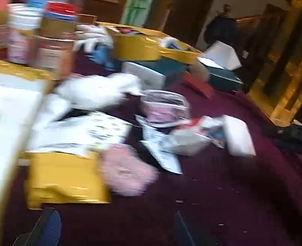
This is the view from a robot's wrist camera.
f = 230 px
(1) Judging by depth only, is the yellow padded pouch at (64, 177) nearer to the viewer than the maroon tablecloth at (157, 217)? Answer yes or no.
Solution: Yes.
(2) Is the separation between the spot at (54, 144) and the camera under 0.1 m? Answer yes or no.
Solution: No.
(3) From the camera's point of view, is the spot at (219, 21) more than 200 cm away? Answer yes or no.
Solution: Yes.
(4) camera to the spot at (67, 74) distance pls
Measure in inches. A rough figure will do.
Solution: About 15 in.
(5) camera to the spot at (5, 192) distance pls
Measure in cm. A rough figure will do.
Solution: About 18 cm.
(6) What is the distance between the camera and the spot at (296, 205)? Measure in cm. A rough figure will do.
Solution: About 34 cm.
